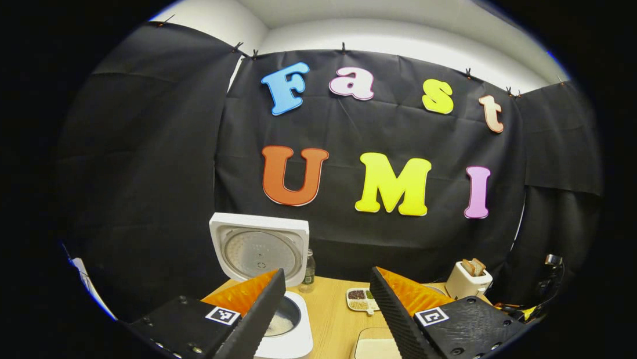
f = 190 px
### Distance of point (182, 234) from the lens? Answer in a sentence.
In camera coordinates, point (182, 234) has a depth of 614 mm.

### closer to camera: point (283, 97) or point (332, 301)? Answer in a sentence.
Checking point (283, 97) against point (332, 301), the one with less depth is point (332, 301).

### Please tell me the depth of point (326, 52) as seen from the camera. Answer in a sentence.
From the viewpoint of this photo, point (326, 52) is 789 mm away.

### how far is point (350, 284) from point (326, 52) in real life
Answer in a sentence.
Point (350, 284) lies at a distance from point (326, 52) of about 1282 mm.

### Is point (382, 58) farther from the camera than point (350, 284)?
yes

